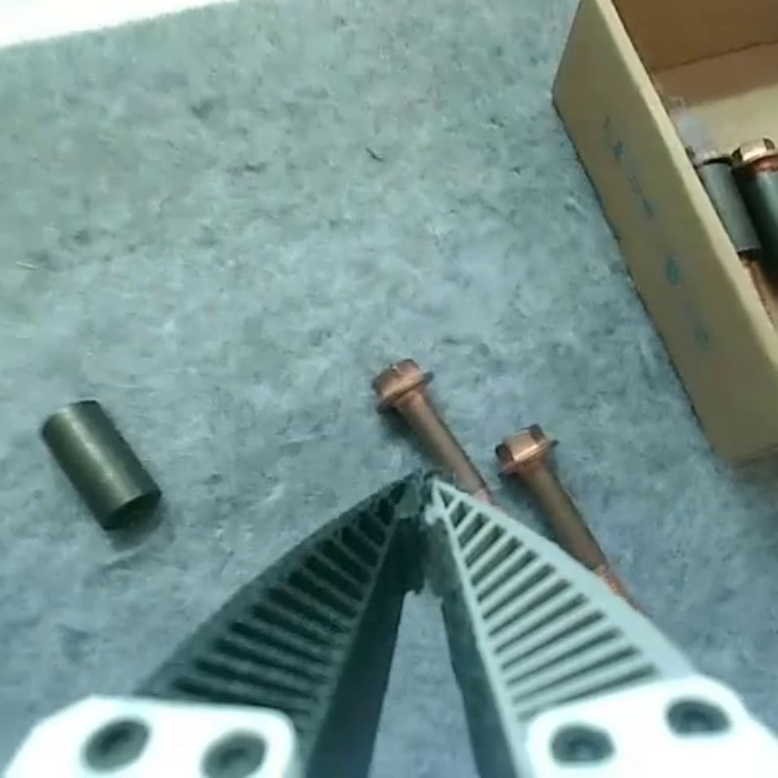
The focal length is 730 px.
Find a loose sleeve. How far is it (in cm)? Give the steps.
Location: (101, 467)
Edge pixels: (61, 409), (140, 522)
Apparent size = √((140 − 61)² + (522 − 409)²) = 138 px
True size ≈ 3.8 cm
Distance = focal length × true size ÷ apparent size = 730 × 3.8 ÷ 138 = 20.1 cm
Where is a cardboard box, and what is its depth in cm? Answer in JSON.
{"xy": [666, 274], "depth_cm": 22.9}
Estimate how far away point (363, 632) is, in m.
0.10
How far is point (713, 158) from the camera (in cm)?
24.7
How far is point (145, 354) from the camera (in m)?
0.23
